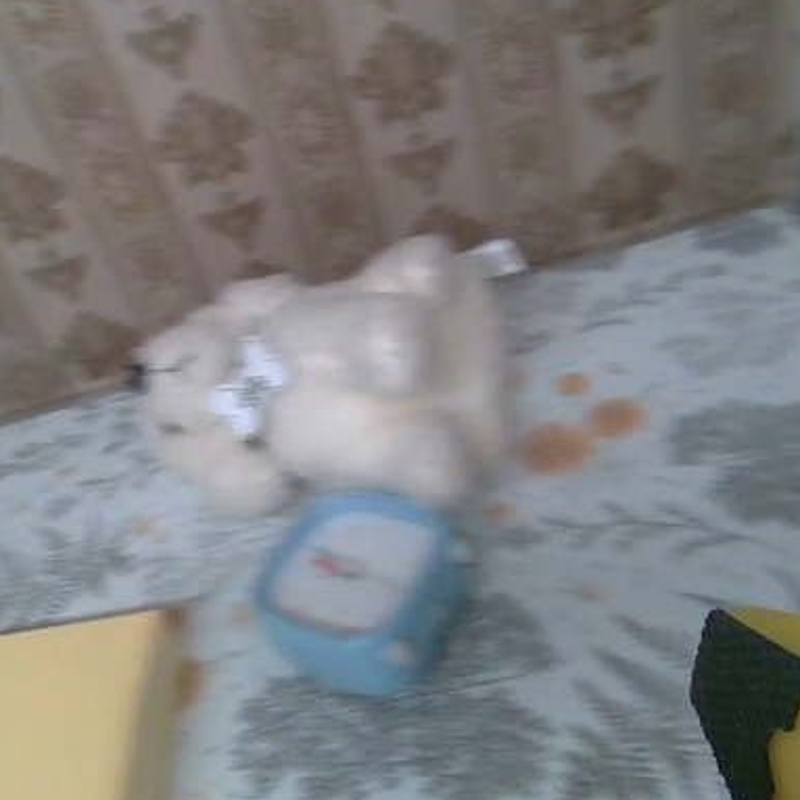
What would you say the width of the blue dish at (381,656) is?
Options: 0.175 m | 0.095 m
Answer: 0.095 m
